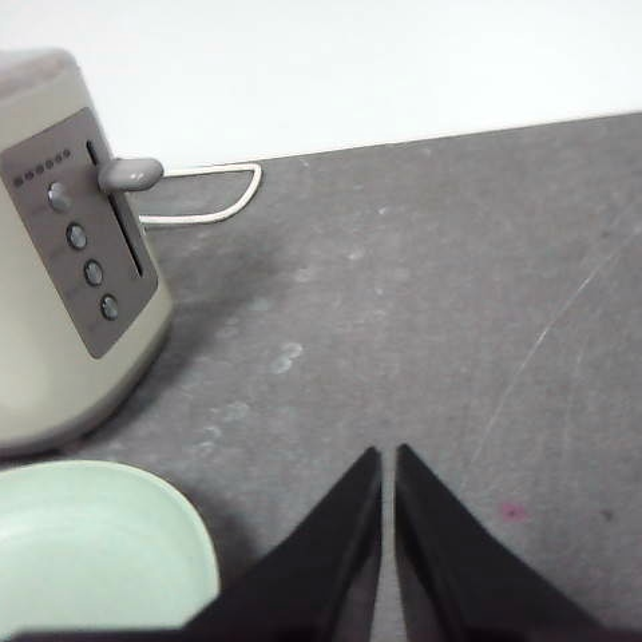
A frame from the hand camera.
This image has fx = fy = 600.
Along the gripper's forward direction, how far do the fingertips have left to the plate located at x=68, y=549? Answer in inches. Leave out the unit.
4.5
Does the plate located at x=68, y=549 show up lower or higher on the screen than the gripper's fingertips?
lower
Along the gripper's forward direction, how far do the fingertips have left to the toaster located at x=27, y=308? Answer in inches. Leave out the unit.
6.4
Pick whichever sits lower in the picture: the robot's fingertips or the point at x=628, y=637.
the point at x=628, y=637
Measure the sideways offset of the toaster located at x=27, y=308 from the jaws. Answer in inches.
6.6 to the left
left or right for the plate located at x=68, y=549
left
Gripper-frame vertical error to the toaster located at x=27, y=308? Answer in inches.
1.0 down
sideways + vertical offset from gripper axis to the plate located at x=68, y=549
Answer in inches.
5.6 to the left, 4.9 down
